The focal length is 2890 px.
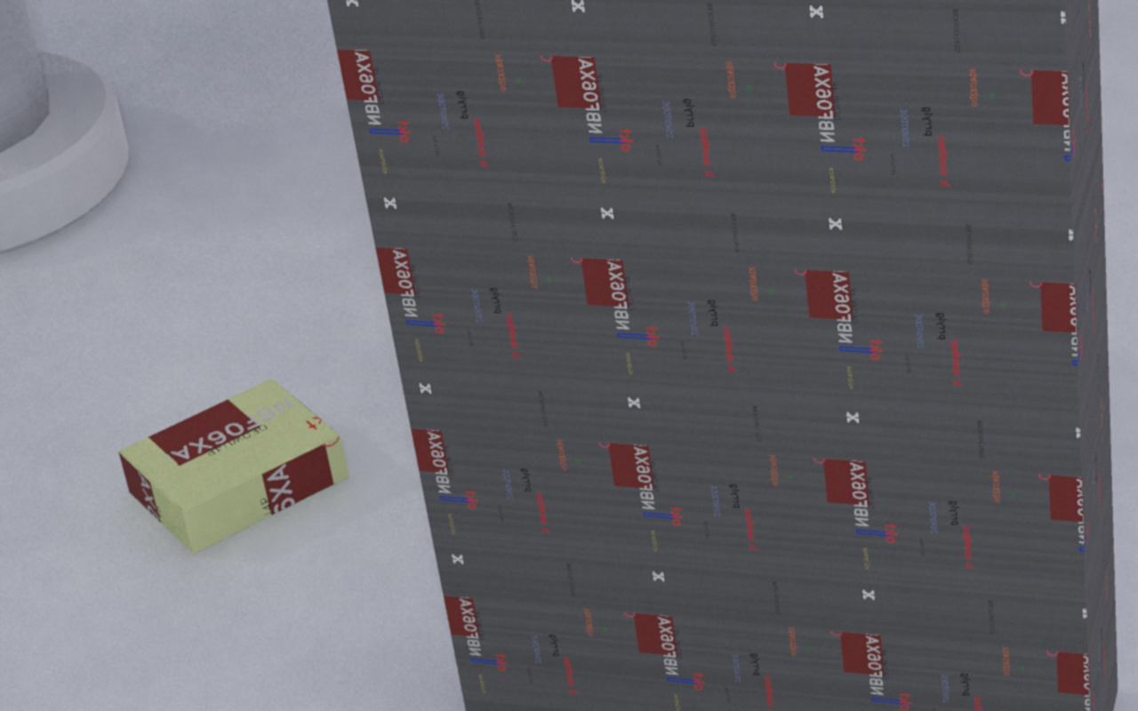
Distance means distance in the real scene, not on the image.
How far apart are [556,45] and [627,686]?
0.239 meters

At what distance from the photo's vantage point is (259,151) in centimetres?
134.6

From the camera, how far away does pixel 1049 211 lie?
31.42 inches

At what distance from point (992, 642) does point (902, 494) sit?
60 millimetres

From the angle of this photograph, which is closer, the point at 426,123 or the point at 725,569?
the point at 426,123

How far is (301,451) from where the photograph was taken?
1.103 m

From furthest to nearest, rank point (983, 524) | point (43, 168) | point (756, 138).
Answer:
point (43, 168), point (983, 524), point (756, 138)

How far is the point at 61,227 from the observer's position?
1.303m

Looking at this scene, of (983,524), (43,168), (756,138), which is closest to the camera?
(756,138)

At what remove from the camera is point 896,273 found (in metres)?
0.825

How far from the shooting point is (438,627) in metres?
1.038

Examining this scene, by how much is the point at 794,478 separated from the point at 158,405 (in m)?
0.384

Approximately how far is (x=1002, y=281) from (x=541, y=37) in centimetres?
14.7

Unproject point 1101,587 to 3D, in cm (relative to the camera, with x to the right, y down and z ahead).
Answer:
(16.7, 7.3, 90.8)

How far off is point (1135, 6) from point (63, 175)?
0.502 metres

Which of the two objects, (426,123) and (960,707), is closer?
(426,123)

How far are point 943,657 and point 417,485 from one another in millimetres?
277

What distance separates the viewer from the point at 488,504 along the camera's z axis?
92.0cm

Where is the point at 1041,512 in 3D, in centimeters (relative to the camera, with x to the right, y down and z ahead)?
(14.0, 4.7, 85.9)

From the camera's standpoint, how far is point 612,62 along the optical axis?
812mm

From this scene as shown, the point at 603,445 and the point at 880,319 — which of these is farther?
the point at 603,445

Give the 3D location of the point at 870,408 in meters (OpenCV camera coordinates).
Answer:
(0.089, 0.016, 0.855)

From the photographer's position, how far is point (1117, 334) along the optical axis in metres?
1.136
